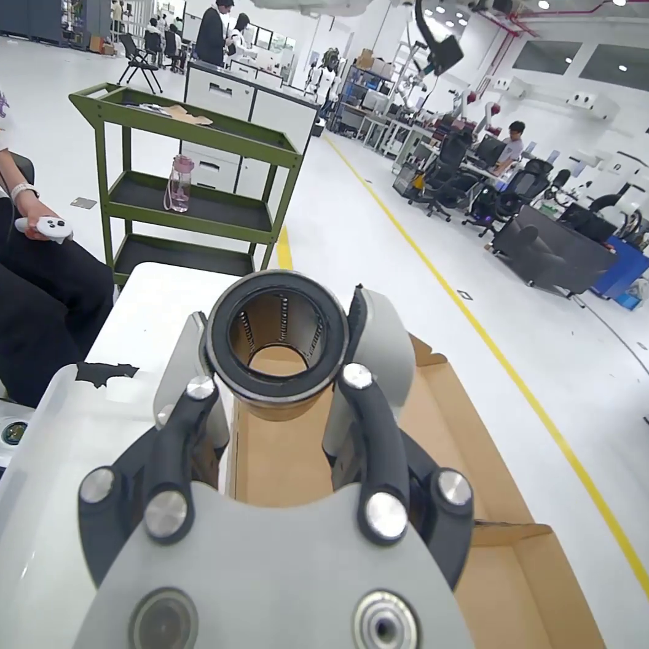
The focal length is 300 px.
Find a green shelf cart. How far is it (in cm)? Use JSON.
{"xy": [134, 196], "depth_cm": 114.6}
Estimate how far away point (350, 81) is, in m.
5.177
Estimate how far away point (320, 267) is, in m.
2.001
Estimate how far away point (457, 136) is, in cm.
338.5
